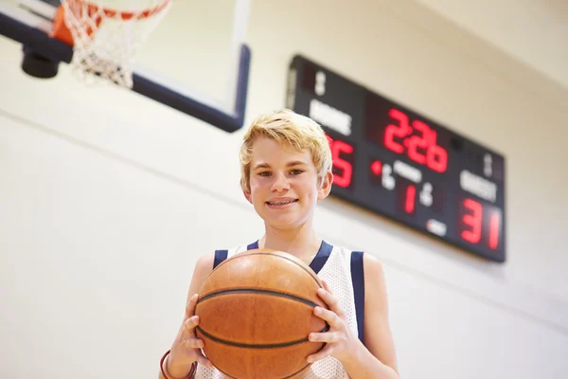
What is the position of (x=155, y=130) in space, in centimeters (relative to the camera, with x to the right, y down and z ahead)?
(-62, -29, 341)

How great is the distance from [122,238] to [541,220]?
3221 millimetres

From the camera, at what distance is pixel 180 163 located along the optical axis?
135 inches

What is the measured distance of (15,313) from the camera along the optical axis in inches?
110

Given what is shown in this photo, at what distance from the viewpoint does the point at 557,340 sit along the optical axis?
15.5ft

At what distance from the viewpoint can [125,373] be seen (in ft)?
9.75

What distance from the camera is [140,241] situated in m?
3.20

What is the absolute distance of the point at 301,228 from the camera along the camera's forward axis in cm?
181

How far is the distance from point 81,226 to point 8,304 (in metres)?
0.45

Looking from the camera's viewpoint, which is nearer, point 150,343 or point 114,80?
point 114,80

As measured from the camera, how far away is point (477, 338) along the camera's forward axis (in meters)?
4.32

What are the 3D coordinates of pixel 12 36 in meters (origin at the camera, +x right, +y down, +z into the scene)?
(-0.90, -0.51, 2.34)

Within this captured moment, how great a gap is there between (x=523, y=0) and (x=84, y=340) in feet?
11.6

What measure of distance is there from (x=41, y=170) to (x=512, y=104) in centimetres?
364

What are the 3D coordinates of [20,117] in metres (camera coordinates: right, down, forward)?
(-1.14, -0.31, 3.04)

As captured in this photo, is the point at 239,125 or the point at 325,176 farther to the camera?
the point at 239,125

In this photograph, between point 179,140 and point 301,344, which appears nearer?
point 301,344

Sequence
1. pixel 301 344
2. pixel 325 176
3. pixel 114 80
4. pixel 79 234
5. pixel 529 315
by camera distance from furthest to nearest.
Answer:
pixel 529 315
pixel 79 234
pixel 114 80
pixel 325 176
pixel 301 344

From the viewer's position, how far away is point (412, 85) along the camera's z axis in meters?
4.70

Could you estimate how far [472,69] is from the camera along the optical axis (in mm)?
5188

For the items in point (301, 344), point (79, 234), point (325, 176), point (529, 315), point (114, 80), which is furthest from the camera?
point (529, 315)

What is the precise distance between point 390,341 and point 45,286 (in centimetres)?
170

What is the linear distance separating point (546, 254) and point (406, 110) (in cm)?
156
